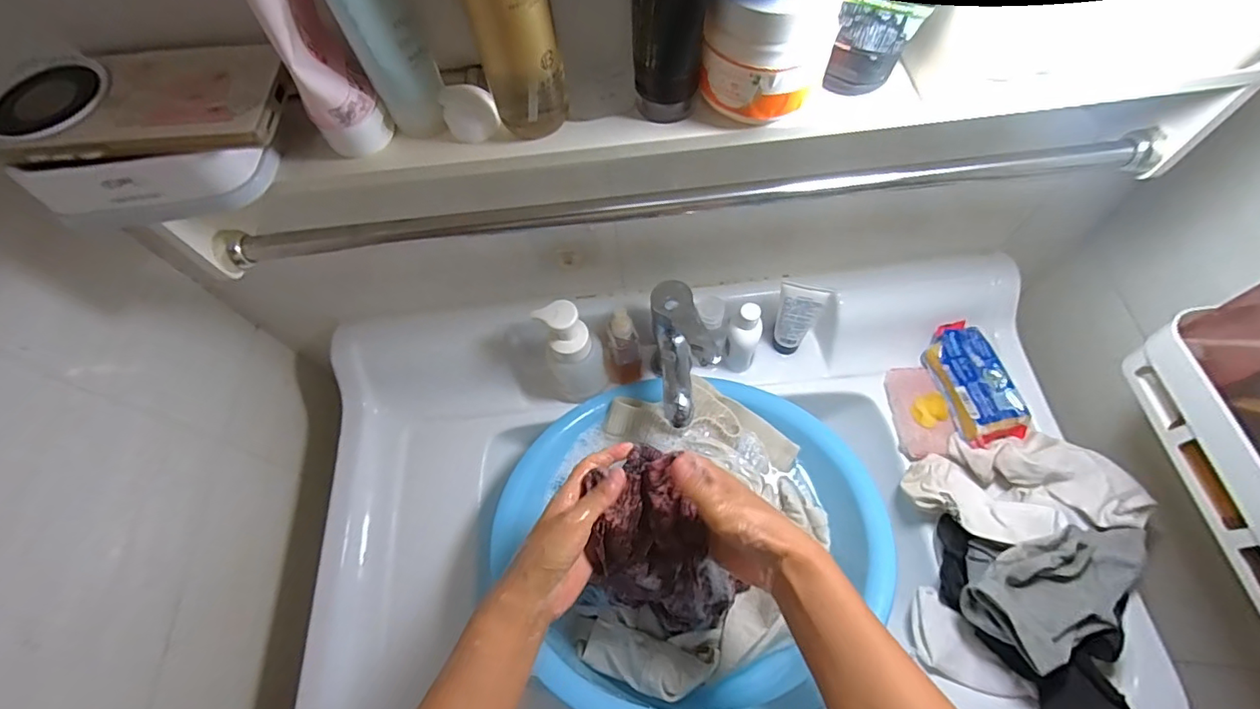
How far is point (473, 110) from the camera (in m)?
0.313
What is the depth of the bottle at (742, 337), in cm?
62.2
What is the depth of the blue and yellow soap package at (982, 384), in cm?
59.9
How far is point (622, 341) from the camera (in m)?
0.584
